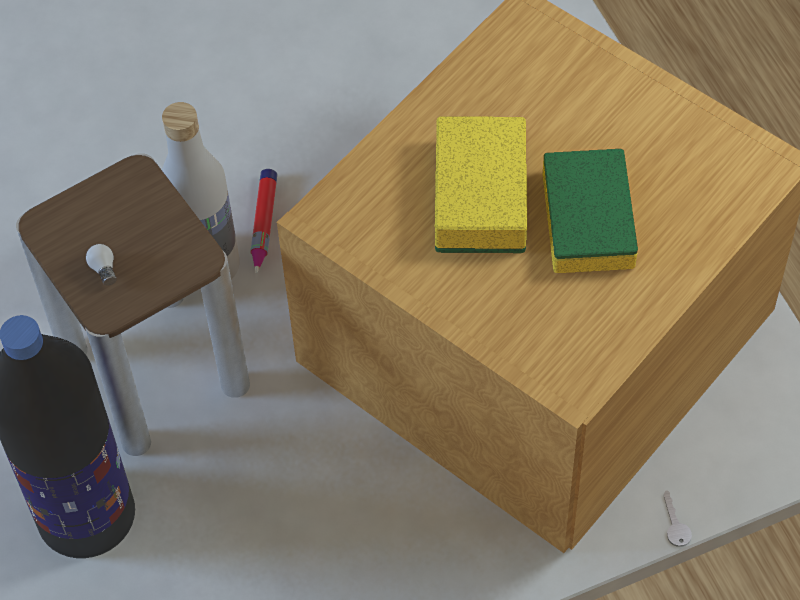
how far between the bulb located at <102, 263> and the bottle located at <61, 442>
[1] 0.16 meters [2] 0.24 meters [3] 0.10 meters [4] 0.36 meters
1
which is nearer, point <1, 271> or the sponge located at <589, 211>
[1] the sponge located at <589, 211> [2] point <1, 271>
1
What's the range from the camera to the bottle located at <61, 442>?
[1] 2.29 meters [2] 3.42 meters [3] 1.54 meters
3
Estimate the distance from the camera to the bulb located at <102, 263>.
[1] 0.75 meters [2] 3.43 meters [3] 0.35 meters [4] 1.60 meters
4
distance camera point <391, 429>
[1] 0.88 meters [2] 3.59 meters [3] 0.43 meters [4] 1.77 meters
4
